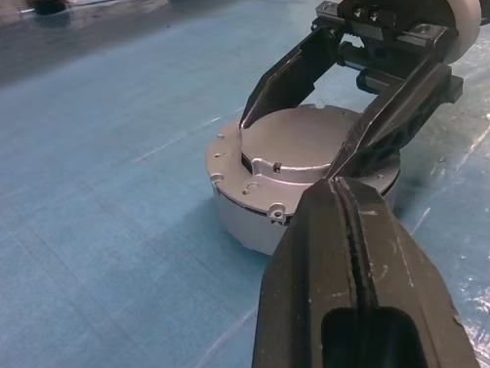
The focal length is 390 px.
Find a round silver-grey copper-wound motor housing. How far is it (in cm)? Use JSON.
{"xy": [263, 165], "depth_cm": 16.8}
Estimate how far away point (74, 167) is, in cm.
26.3
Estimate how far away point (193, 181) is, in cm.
23.6
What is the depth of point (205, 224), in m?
0.203
